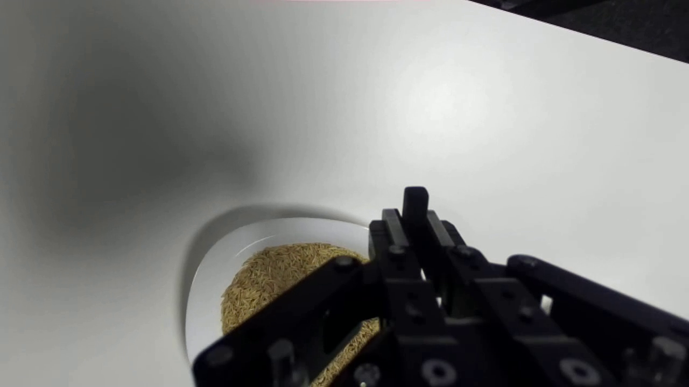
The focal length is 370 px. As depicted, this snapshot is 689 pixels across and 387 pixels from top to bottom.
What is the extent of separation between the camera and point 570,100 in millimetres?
339

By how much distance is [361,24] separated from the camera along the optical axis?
30.2 cm

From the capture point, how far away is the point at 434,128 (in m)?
0.332

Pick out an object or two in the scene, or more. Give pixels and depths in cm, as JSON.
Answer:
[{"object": "dark spoon handle", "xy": [415, 201], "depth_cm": 15.6}]

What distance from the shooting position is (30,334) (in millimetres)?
340

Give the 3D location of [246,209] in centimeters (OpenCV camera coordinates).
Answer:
(-8.4, 1.5, 33.2)

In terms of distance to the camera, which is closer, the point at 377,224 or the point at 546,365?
the point at 546,365

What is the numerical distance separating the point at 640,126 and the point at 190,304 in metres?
0.447

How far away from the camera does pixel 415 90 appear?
0.321m

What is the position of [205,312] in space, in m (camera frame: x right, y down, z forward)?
(-0.118, 0.105, 0.325)

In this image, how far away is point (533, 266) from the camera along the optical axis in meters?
0.119

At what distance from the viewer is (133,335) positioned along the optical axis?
0.351m

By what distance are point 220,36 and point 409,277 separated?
26.4 cm

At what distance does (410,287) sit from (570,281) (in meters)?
0.051

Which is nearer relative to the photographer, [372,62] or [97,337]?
[372,62]

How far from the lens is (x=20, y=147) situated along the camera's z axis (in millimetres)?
298

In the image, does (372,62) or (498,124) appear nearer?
(372,62)

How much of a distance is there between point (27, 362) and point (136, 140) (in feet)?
0.793
